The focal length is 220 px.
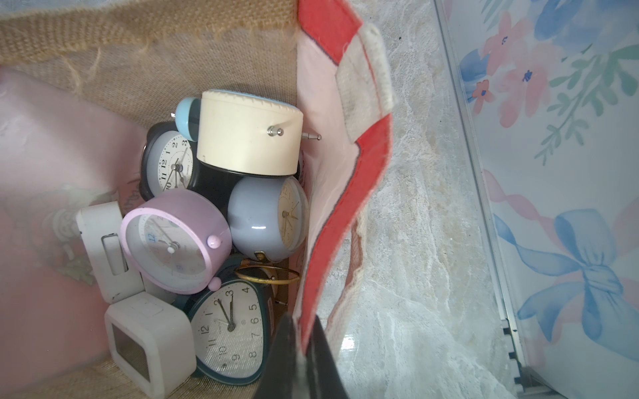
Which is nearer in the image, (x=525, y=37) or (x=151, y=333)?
(x=151, y=333)

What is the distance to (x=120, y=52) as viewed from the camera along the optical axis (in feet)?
0.431

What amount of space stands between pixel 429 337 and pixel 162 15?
0.406 metres

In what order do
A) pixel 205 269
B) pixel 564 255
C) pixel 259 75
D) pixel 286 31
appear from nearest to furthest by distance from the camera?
1. pixel 286 31
2. pixel 259 75
3. pixel 205 269
4. pixel 564 255

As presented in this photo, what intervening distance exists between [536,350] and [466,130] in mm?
321

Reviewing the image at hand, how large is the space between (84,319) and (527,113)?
0.548 metres

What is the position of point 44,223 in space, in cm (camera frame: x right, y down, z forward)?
(-22.4, 1.9, 19.0)

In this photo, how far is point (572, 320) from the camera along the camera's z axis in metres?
0.276

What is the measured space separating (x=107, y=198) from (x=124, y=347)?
0.134m

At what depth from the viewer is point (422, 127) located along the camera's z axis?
0.354 m

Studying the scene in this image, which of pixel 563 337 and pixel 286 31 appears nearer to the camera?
pixel 286 31

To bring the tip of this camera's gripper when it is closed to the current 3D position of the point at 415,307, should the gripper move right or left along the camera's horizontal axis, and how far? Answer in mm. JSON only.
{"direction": "right", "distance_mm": 148}

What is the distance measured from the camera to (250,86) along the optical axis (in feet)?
0.594

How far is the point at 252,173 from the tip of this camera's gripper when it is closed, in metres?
0.114

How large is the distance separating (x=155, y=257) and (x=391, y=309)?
0.292 meters

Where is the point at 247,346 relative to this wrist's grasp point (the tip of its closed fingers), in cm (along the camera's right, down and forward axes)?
(-5.7, 7.7, 11.3)

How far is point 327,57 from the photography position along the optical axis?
0.121 m

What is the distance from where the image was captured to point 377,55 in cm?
9.2

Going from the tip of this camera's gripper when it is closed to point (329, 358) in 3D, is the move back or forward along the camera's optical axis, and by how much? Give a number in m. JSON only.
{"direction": "back", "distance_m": 0.026}

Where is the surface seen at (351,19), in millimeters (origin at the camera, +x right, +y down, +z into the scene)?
(18, -72, 96)

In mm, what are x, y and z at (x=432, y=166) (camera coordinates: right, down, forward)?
(191, -47, 345)

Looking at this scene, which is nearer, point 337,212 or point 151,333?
point 337,212

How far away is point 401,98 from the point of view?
36.1 centimetres

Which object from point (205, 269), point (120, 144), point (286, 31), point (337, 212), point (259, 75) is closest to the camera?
point (337, 212)

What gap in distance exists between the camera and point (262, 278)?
0.210 m

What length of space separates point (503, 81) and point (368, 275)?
0.327 m

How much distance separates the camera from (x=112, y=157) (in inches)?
8.78
